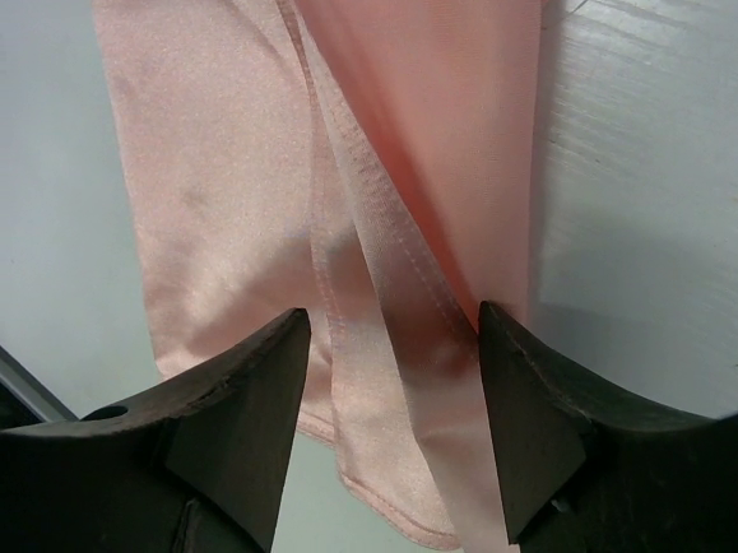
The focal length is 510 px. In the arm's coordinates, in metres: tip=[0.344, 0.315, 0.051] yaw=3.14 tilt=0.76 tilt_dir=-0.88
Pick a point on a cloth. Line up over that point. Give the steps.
Cloth: at (324, 100)
Spot straight below the gripper: (392, 316)
Gap right in the picture ≈ -0.023 m
Gap up in the picture ≈ 0.061 m
Picture right, in the arm's axes = (cos(yaw), sin(yaw)) = (cos(3.14), sin(3.14)) = (-1.000, 0.002)
Picture up, in the arm's axes = (-sin(yaw), cos(yaw)) = (-0.002, -1.000)
Move = gap right × picture right + gap up × picture up = -0.023 × (-1.000, 0.002) + 0.061 × (-0.002, -1.000) = (0.023, -0.061) m
Target = tip + move = (0.344, 0.315) + (0.023, -0.061) = (0.367, 0.254) m
Length of the move = √(0.023² + (-0.061)²) = 0.065 m
Lined up before moving (within 0.02 m)? 0.065 ≥ 0.02, so no
